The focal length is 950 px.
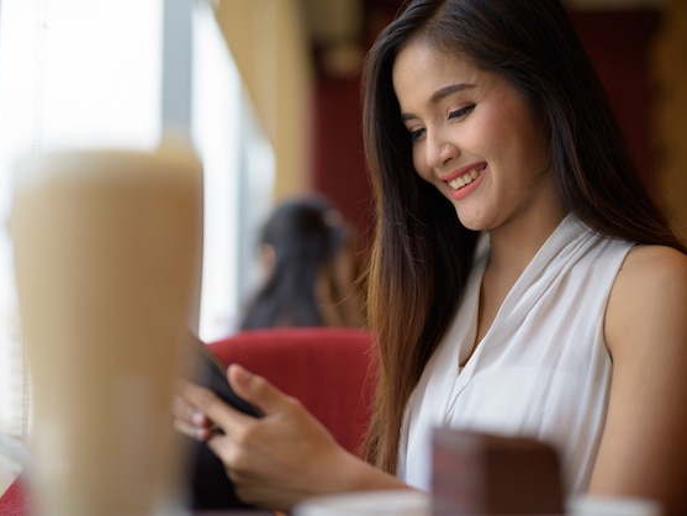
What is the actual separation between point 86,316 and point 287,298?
2524 millimetres

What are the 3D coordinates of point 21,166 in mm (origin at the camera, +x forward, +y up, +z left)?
(424, 41, 145)

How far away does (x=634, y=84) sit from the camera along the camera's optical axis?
709 centimetres

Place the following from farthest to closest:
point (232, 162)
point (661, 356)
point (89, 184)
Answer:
point (232, 162) > point (661, 356) > point (89, 184)

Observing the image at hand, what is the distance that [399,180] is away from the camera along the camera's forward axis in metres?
1.42

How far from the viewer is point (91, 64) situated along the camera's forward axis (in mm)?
1979

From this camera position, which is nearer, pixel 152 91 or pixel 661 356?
pixel 661 356

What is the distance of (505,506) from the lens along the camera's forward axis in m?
0.43

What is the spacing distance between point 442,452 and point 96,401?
0.55 feet

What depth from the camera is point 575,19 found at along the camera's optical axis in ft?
23.3

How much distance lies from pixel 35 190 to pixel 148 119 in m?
2.50

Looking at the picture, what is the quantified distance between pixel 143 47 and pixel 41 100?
1.51 meters

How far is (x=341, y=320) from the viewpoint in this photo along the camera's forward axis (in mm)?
2959

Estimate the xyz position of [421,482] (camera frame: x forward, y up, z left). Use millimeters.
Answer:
(1239, -293, -102)

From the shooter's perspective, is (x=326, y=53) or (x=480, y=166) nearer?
(x=480, y=166)

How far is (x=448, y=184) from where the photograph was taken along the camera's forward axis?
1291mm

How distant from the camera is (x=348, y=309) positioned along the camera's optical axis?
10.2 ft

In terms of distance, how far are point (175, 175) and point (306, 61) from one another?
7.15 meters

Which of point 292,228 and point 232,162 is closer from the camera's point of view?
point 292,228

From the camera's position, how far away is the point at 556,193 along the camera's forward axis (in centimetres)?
131

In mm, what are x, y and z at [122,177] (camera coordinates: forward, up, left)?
(416, 36, 97)

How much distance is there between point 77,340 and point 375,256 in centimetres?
105

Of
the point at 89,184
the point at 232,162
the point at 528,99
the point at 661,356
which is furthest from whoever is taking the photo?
the point at 232,162
